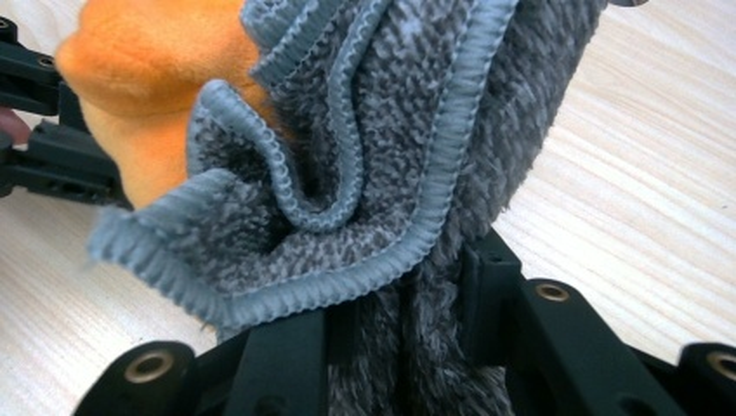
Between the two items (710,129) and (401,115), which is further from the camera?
(710,129)

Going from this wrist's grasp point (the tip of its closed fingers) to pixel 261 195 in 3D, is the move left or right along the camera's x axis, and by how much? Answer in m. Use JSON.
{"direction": "left", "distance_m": 0.031}

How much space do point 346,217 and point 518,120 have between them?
39 millimetres

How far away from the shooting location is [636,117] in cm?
22.1

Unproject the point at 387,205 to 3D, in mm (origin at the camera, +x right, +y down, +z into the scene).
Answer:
(4, -1, 76)

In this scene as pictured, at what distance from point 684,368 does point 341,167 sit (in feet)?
0.224

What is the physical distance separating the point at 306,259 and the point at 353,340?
0.019m

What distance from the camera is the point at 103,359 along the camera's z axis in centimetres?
15.9

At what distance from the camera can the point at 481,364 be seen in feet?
0.260

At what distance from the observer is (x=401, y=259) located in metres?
0.074

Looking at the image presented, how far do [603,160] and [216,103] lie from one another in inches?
8.31

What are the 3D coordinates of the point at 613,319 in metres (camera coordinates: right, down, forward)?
(0.117, 0.053, 0.177)

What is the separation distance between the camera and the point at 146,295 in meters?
0.170

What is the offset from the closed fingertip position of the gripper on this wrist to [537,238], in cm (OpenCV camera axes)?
(7.7, 0.7, 7.8)

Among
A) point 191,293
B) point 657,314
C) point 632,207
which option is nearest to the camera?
point 191,293

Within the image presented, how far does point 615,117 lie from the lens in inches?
8.68

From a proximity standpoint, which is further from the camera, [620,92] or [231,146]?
[620,92]

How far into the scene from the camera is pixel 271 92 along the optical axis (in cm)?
8.2

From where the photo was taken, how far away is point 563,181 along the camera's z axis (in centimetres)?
20.3

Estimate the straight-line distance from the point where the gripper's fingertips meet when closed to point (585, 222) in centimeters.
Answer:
13.3

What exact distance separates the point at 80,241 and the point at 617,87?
30.7cm

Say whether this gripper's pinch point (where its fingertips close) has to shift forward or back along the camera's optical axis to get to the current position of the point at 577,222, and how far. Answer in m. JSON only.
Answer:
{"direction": "forward", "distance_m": 0.082}

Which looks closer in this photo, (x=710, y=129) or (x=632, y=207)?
(x=632, y=207)

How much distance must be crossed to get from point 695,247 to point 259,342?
0.751 feet

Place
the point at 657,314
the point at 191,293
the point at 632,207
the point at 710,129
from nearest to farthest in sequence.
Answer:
the point at 191,293 < the point at 657,314 < the point at 632,207 < the point at 710,129

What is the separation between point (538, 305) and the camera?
68 millimetres

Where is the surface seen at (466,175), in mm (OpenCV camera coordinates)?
(20, -7, 77)
